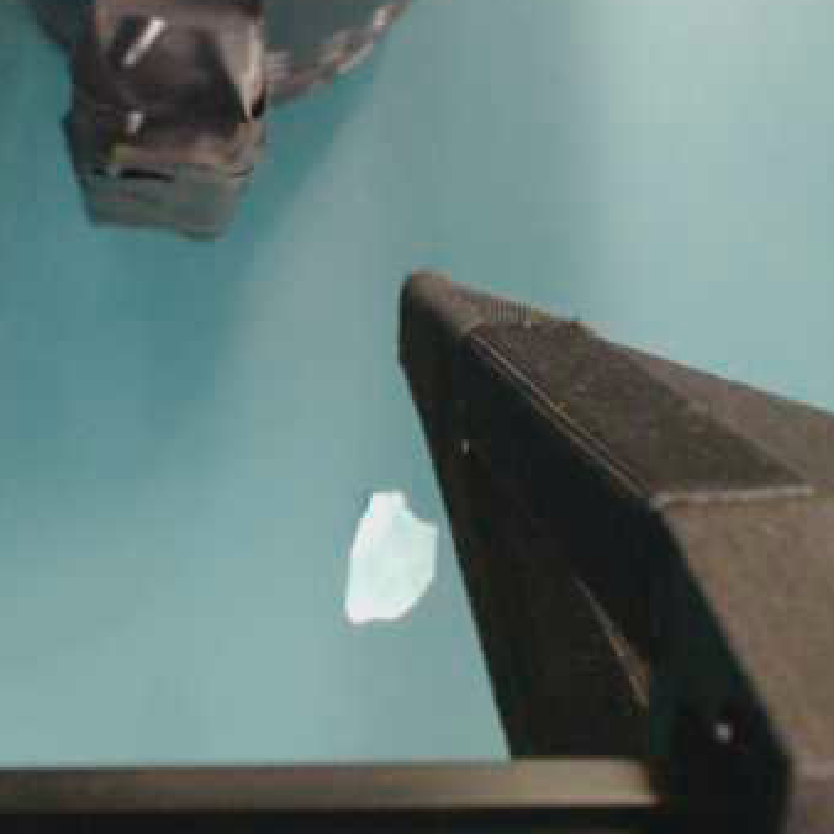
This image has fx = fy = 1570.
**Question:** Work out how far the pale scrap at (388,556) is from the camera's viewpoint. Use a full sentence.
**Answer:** From the lens, the pale scrap at (388,556) is about 21.5 centimetres away.

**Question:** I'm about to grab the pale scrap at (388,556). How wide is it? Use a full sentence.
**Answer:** The estimated width of the pale scrap at (388,556) is 1.3 centimetres.

